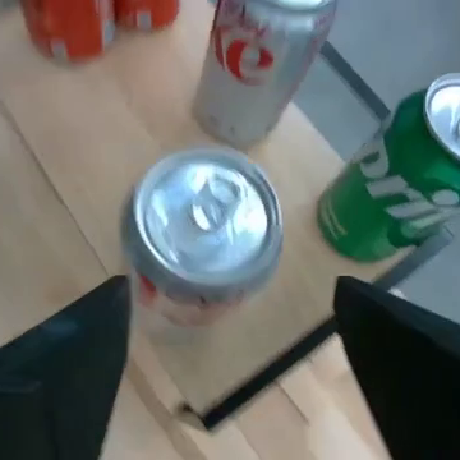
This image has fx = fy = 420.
**Question:** To move the orange-red can at x=69, y=24 onto the spot of the green can at x=444, y=157 by the shortest path, which way does it go in the image, right or left? Answer in JSON.
**Answer:** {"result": "right"}

**Question:** Answer true or false: in the wrist camera view, the gripper is to the right of the orange-red can at x=69, y=24. Answer in JSON.
**Answer:** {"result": "true"}

